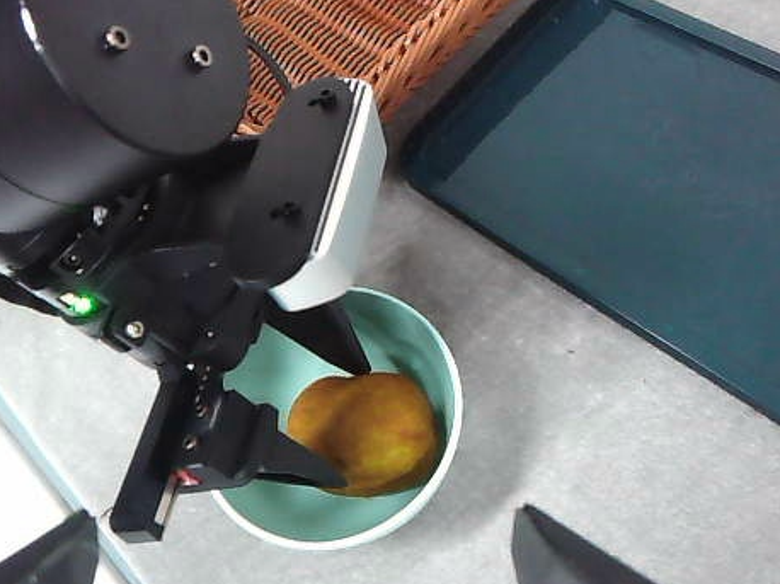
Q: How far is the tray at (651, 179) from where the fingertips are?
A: 33.4 centimetres
